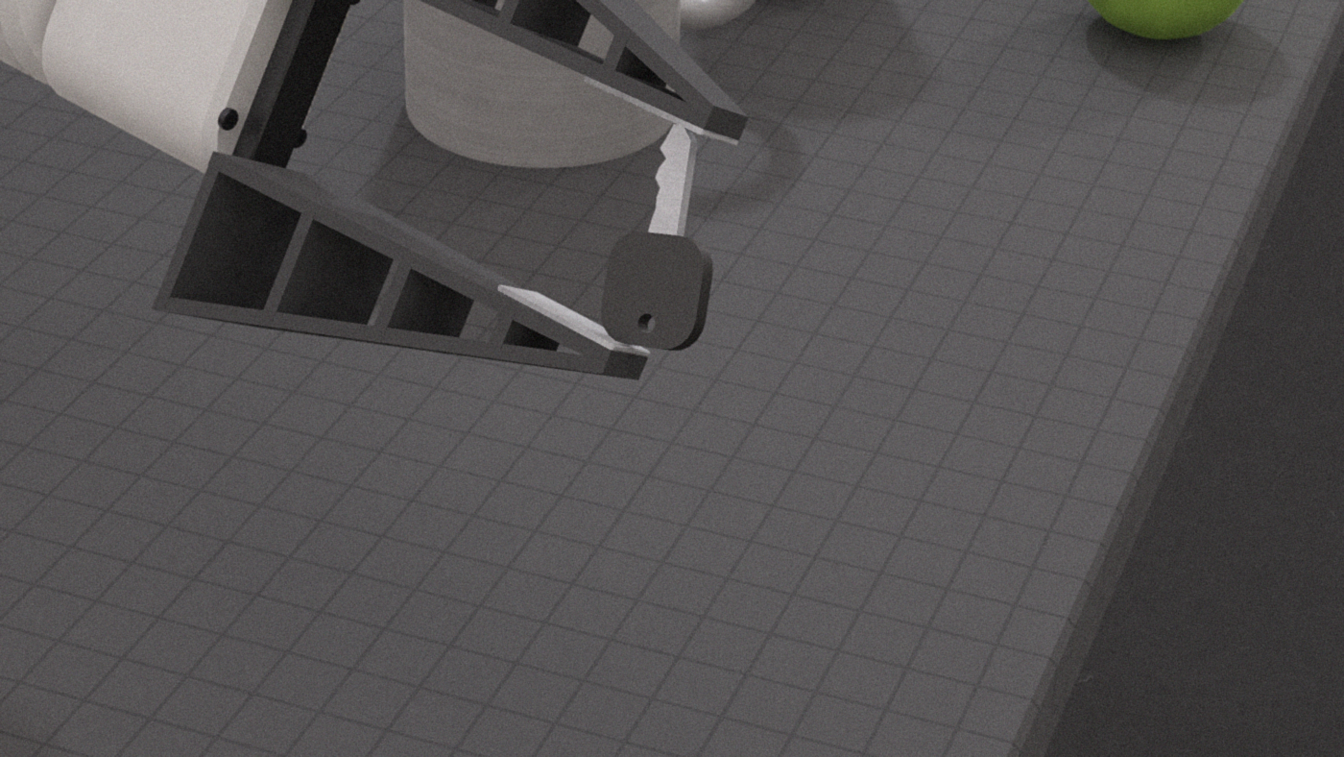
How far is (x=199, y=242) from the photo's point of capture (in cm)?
60.4

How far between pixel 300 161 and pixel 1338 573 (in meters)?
1.528

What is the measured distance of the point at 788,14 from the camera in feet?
3.131

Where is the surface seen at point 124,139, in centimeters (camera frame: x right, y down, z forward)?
(-16.7, -7.3, 86.3)

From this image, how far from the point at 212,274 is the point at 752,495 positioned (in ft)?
0.535

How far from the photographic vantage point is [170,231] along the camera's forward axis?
81.6cm

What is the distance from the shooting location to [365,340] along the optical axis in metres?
0.586

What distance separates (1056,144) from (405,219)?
0.674 feet

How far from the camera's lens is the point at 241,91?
0.609 meters

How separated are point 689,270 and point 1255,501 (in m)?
1.821

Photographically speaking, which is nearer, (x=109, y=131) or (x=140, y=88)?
(x=140, y=88)

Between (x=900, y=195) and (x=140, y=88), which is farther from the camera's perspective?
(x=900, y=195)

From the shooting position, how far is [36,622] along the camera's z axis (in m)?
0.657

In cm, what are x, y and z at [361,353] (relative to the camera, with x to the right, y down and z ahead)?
(-8.4, -0.7, 76.2)

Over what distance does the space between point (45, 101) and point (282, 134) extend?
0.957 ft

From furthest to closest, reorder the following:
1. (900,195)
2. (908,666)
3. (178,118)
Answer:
1. (900,195)
2. (908,666)
3. (178,118)

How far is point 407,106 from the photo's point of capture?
88.2cm

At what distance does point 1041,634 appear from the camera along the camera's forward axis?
665mm

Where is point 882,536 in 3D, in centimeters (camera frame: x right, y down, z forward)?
(5.2, 3.9, 69.7)

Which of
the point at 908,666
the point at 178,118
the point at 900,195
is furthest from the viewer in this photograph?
the point at 900,195

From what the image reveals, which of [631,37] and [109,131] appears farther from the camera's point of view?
[109,131]

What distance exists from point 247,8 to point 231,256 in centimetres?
5.4

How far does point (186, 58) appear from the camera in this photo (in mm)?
612
